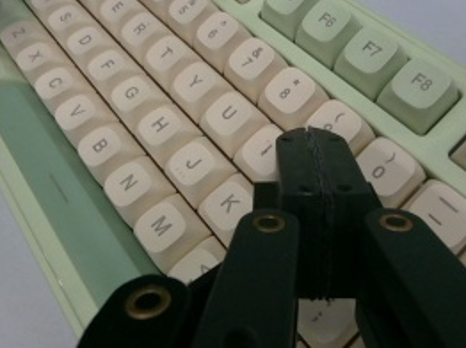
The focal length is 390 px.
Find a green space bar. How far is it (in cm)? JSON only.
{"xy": [107, 254], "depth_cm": 11.3}
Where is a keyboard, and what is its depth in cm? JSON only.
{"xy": [152, 47], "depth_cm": 14.6}
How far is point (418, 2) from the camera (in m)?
0.179
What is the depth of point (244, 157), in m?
0.119
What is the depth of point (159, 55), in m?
0.144
